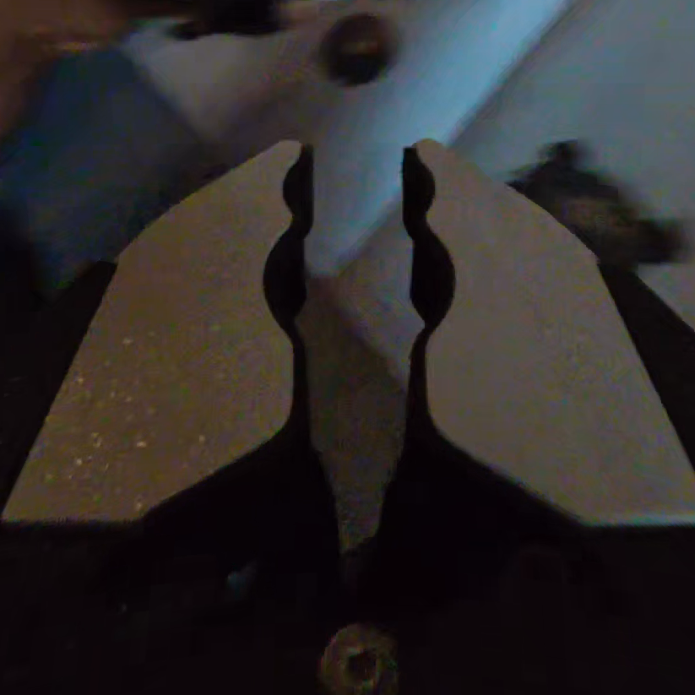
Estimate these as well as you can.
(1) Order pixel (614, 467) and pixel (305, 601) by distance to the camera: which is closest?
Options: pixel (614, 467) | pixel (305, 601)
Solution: pixel (614, 467)
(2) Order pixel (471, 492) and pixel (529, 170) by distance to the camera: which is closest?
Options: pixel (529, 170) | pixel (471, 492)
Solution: pixel (471, 492)
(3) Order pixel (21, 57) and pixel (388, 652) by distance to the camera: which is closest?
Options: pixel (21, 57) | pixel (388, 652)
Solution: pixel (388, 652)
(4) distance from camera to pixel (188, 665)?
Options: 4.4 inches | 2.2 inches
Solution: 2.2 inches
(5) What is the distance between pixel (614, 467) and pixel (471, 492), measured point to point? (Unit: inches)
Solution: 0.6 inches
